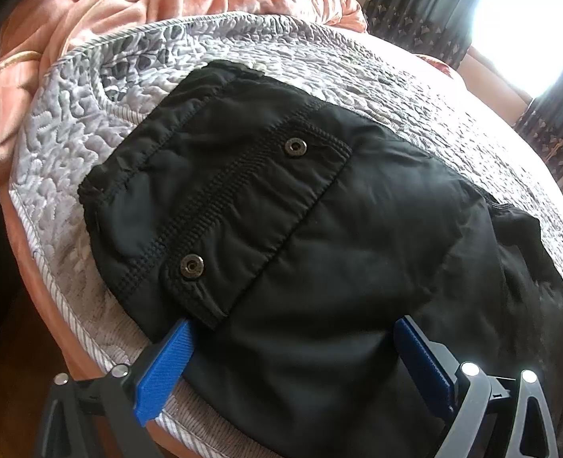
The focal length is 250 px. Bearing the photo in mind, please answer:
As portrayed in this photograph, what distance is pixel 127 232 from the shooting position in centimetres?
10.2

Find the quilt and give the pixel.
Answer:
(76, 144)

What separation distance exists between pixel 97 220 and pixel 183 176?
0.169ft

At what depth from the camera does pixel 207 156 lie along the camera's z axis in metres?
0.125

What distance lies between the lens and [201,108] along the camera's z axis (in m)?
0.134

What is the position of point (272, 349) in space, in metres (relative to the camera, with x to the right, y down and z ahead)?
(-0.004, 0.051, 0.096)

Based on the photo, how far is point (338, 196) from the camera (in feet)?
0.392

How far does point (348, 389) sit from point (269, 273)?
64 mm

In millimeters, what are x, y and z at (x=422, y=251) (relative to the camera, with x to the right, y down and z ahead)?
(73, 10, 112)

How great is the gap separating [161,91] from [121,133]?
2.49 inches

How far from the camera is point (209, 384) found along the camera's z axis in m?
0.092

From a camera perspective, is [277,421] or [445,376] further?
[277,421]

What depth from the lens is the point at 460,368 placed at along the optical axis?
0.056 metres

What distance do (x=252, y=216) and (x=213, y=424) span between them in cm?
10.4

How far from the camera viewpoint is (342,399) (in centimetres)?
8.6

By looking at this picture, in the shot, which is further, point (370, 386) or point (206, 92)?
point (206, 92)

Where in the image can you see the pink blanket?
[116, 12]

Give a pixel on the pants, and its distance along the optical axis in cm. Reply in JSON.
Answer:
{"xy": [316, 224], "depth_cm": 11.5}

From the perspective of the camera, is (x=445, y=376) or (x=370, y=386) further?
(x=370, y=386)

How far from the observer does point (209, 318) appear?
0.102 m
